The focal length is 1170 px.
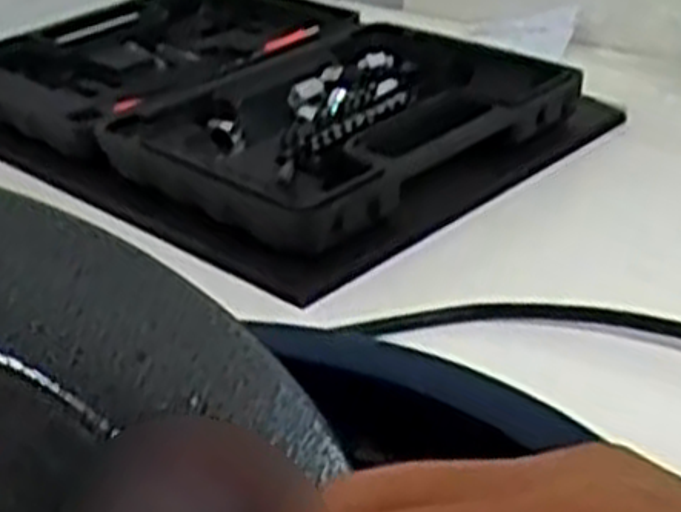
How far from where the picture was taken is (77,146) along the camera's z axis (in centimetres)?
62.0

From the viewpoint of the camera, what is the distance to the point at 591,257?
2.217 feet

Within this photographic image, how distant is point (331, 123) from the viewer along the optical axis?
1.933 feet

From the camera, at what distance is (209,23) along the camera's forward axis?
78.9 centimetres

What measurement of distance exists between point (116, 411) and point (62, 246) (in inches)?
1.78

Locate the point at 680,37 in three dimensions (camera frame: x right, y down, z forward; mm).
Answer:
(204, -131, 682)

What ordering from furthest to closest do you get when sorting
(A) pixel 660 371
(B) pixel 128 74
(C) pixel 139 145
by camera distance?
(B) pixel 128 74, (C) pixel 139 145, (A) pixel 660 371

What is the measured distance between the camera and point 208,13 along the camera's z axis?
2.619ft

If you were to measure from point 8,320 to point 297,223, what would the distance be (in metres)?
0.246

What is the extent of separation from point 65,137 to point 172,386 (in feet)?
1.247

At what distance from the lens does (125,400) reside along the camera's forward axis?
26.6cm

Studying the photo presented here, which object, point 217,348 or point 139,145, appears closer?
point 217,348

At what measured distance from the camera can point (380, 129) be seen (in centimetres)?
56.5

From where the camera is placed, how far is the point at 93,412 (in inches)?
10.27

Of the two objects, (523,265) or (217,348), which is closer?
(217,348)

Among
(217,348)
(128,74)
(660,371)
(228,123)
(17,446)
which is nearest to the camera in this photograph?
(17,446)

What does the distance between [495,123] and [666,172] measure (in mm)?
107

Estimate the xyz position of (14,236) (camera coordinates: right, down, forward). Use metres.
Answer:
(-0.076, -0.005, 0.280)

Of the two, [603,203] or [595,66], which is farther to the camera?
[595,66]

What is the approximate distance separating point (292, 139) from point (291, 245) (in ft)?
0.263

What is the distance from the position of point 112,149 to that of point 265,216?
0.393ft

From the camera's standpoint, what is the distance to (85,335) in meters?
0.272

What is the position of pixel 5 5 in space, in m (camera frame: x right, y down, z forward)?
(-0.220, -0.165, 0.780)
